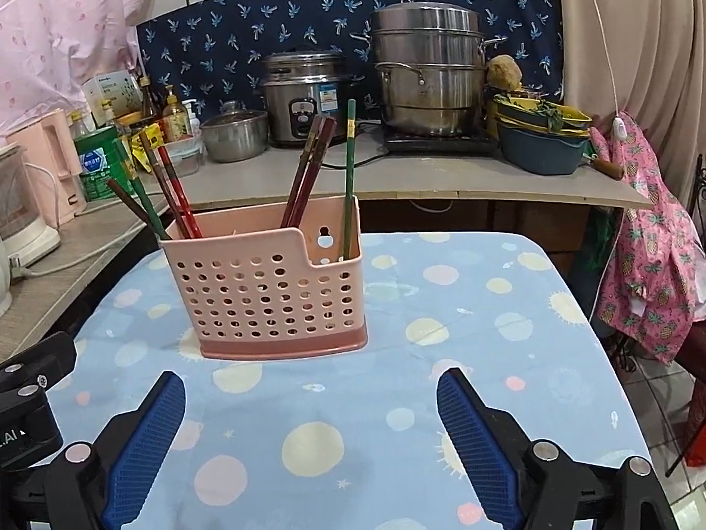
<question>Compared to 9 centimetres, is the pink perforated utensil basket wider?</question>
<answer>yes</answer>
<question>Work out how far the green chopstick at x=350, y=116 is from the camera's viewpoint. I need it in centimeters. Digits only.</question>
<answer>33.0</answer>
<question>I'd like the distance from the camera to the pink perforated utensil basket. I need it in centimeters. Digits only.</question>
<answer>34.0</answer>
